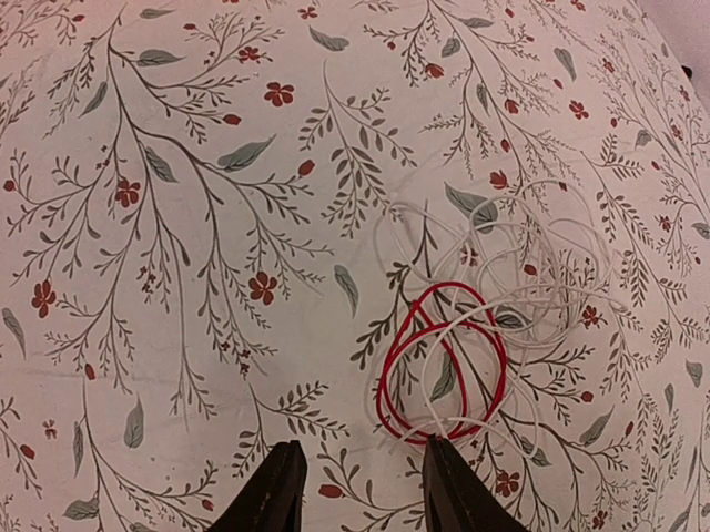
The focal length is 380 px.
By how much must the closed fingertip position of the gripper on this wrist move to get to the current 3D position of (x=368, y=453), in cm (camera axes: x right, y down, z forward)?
(0.4, 3.7, 6.9)

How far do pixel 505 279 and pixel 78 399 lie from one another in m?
0.228

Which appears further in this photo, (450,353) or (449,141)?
(449,141)

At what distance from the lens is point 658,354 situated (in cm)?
19.5

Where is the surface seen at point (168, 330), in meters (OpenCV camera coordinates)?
(-0.088, 0.031, 0.159)

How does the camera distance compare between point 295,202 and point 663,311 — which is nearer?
point 295,202

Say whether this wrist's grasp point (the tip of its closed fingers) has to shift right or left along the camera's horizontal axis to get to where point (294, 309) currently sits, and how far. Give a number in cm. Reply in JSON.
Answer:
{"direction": "left", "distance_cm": 3.0}

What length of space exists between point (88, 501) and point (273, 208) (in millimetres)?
185

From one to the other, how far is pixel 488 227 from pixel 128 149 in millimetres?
197

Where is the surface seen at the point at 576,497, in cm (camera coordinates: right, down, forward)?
(13.2, 14.1, 17.1)

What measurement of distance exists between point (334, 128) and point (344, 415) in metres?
0.142

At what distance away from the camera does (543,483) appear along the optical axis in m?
0.170

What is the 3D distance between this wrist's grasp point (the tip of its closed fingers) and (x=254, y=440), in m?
0.084

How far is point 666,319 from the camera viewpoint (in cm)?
20.1

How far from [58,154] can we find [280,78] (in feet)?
0.451

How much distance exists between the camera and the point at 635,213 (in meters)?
0.211

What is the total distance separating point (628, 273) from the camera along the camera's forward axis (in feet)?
0.660

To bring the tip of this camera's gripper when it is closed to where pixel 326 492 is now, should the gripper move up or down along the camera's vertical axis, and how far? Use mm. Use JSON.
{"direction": "down", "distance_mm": 56}

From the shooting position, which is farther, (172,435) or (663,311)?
(663,311)

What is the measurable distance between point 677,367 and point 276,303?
274 millimetres

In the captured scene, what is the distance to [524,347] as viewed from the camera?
0.182 meters

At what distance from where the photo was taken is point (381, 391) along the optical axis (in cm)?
15.4

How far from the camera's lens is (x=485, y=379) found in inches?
6.93

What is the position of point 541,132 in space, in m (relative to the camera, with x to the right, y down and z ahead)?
(0.116, -0.082, 0.209)

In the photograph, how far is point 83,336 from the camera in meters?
0.151
